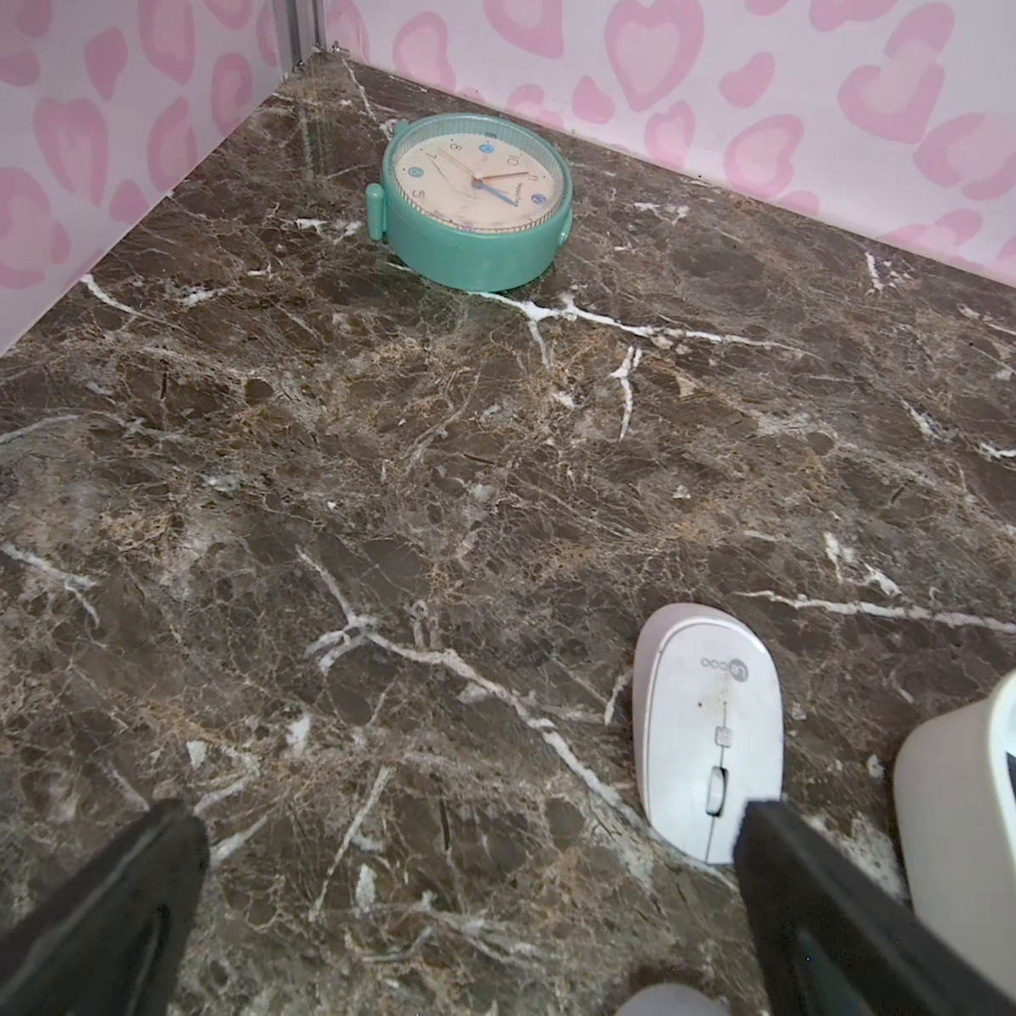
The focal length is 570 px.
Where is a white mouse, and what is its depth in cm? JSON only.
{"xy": [709, 729], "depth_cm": 22.5}
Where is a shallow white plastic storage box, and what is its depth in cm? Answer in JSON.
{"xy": [942, 836], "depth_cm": 21.0}
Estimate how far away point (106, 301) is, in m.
0.33
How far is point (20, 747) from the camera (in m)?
0.22
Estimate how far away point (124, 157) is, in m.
0.39
